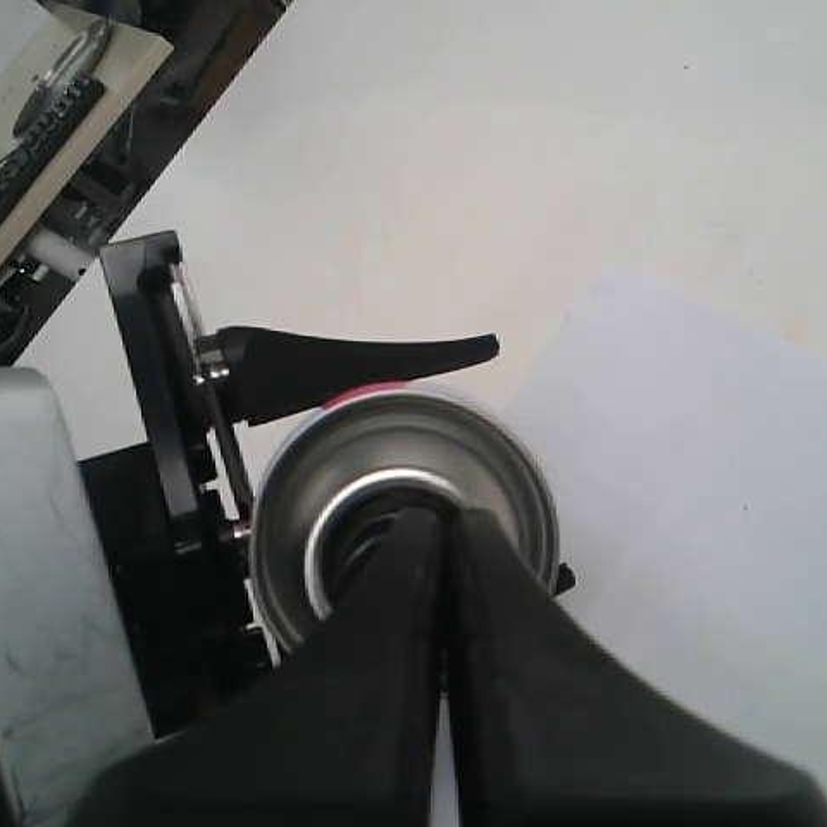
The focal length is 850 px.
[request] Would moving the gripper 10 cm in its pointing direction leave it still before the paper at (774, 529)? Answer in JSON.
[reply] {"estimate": true}
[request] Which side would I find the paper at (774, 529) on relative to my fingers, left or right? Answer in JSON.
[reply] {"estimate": "right"}
